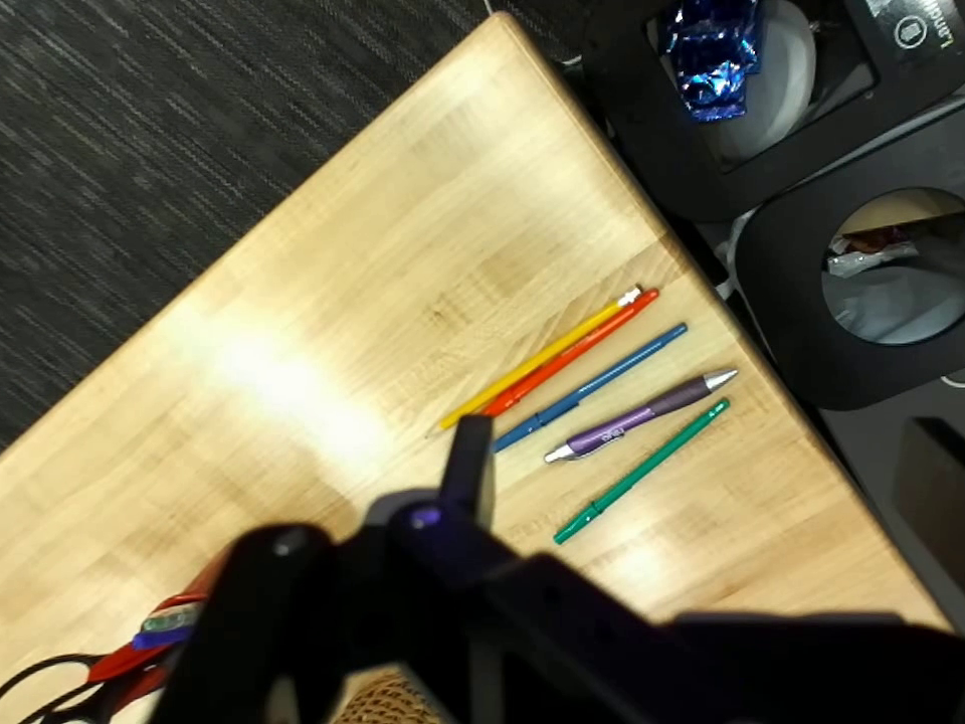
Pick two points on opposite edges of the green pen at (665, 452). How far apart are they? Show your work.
Actual size ≈ 15.3 cm
Edge pixels: (555, 541), (729, 401)
Size in the image = √((729 - 555)² + (541 - 401)²) = 223 px
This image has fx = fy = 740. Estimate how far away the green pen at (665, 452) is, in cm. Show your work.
Distance = focal length · actual size / size in the image = 740 · 15.3 / 223 = 50.8 cm
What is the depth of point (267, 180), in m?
1.489
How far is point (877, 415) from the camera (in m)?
1.529
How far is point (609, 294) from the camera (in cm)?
45.2
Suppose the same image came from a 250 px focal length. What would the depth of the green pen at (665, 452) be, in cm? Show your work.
Distance = focal length · actual size / size in the image = 250 · 15.3 / 223 = 17.2 cm
